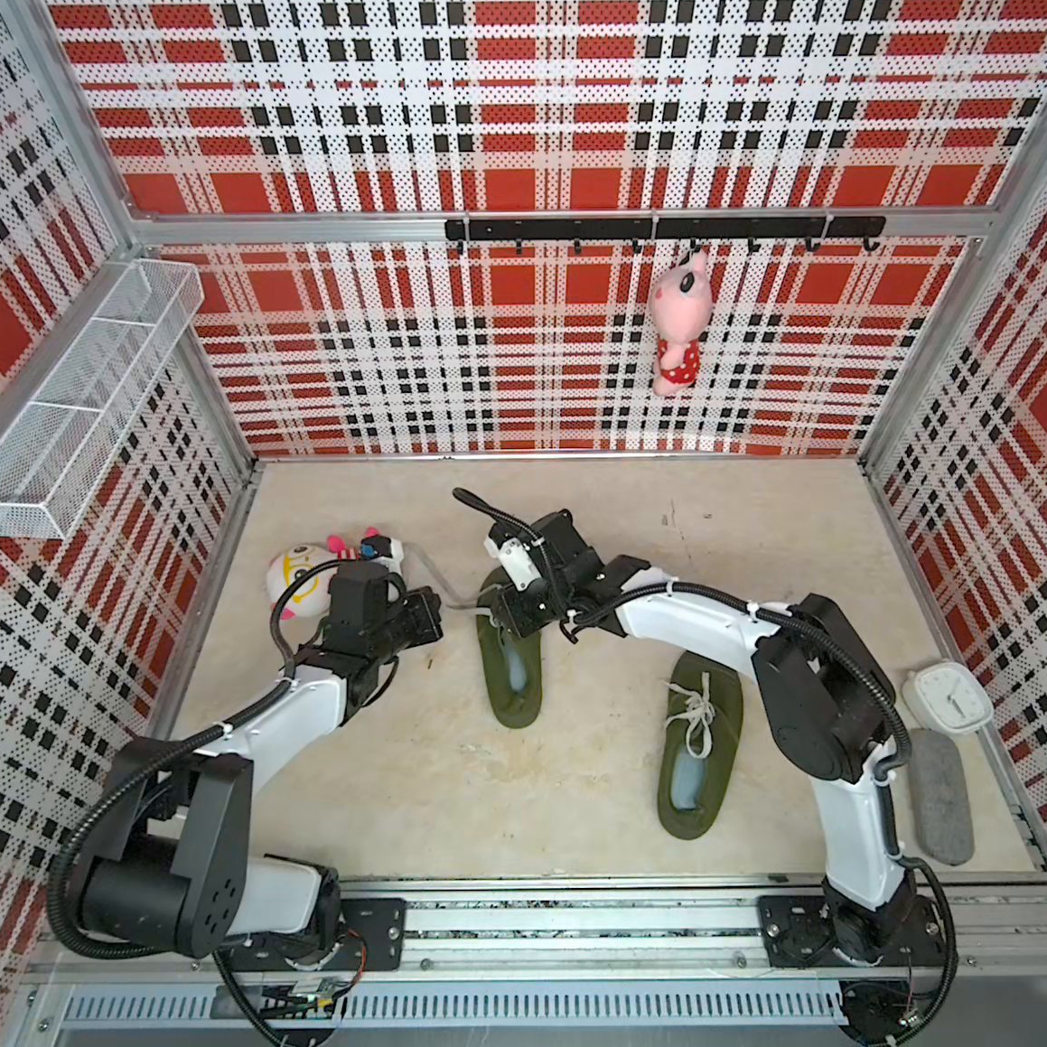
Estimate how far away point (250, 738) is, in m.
0.502
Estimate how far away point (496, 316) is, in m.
1.063
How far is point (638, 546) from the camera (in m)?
1.116
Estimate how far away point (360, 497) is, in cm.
119.4
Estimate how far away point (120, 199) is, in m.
0.872
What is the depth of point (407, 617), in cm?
80.3
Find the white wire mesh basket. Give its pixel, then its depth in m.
(32, 486), 0.693 m
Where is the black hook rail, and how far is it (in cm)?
(812, 231), 90.8 cm
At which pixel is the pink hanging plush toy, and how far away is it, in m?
(680, 288), 0.919 m
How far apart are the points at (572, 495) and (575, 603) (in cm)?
49.1
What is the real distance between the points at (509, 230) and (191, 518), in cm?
69.0
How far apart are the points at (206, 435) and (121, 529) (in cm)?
29.9
